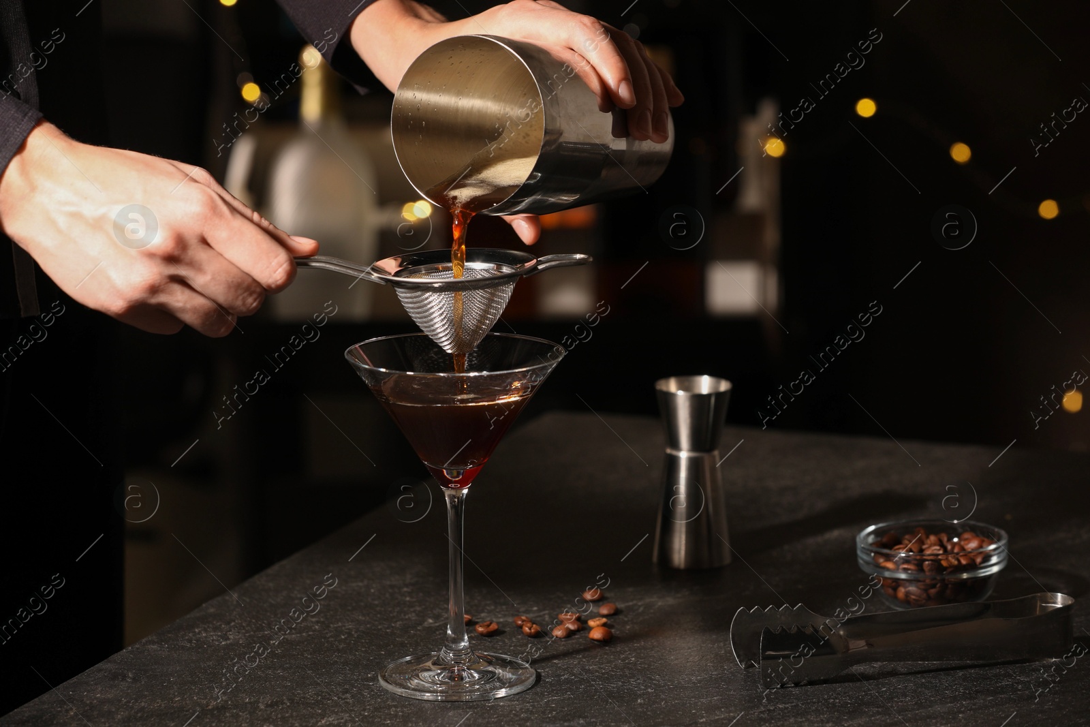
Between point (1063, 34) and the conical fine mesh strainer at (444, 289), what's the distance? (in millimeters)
It comes to 967 mm.

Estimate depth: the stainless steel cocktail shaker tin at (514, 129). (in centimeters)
Estimated at 84.7 cm.

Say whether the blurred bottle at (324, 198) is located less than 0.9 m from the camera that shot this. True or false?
False.

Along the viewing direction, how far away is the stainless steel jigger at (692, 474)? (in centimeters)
Depth: 89.2 cm.

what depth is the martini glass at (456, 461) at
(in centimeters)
78.4 cm.

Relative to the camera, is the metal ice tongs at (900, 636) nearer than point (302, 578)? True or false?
True.

